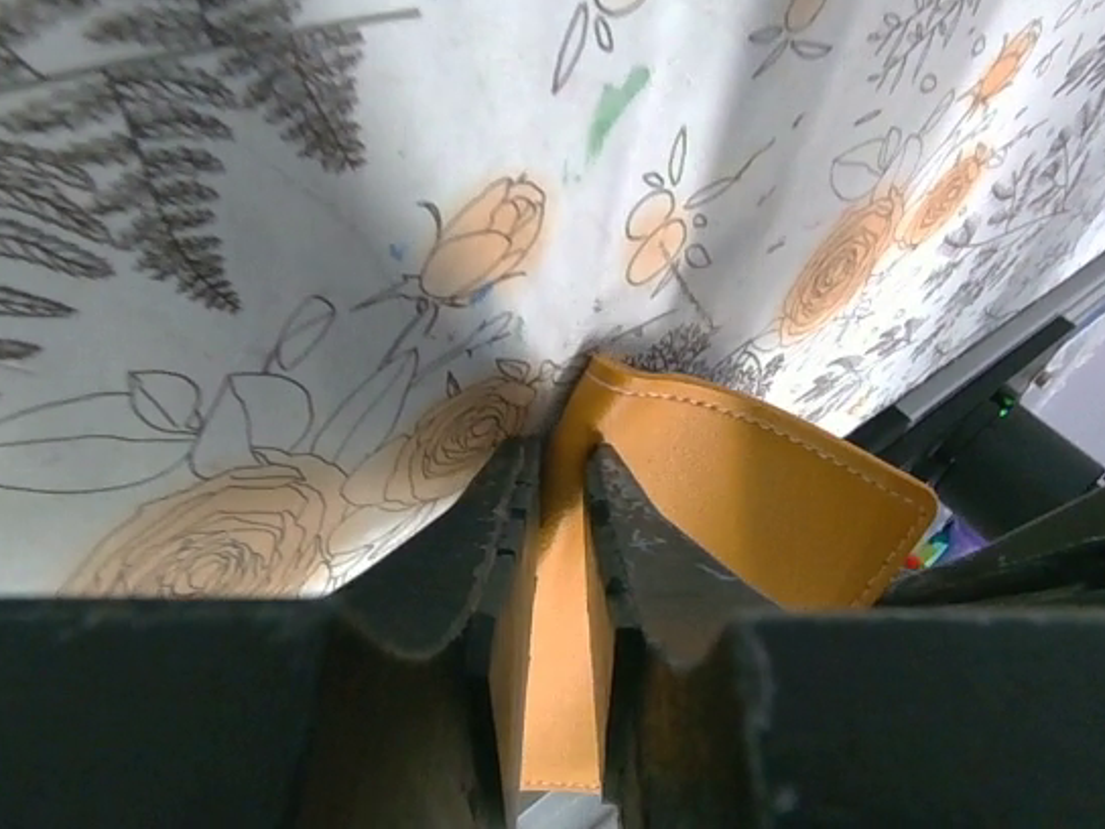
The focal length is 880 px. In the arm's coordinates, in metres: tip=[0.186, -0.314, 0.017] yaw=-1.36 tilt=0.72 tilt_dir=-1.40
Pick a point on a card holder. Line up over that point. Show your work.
Card holder: at (764, 482)
Where the gripper would land: (558, 460)
Gap right in the picture ≈ 0.029 m
Gap up in the picture ≈ -0.009 m
Picture right, in the arm's axes = (cos(yaw), sin(yaw)) = (cos(-1.36), sin(-1.36)) = (0.209, -0.978)
Picture up, in the arm's axes = (-sin(yaw), cos(yaw)) = (0.978, 0.209)
Move = gap right * picture right + gap up * picture up = 0.029 * (0.209, -0.978) + (-0.009) * (0.978, 0.209) = (-0.003, -0.030) m
Target = tip + move = (0.186, -0.314) + (-0.003, -0.030) = (0.183, -0.344) m
Distance to move = sqrt((-0.003)^2 + (-0.030)^2) = 0.030 m
Lined up before the move (within 0.02 m)? 0.030 >= 0.02, so no
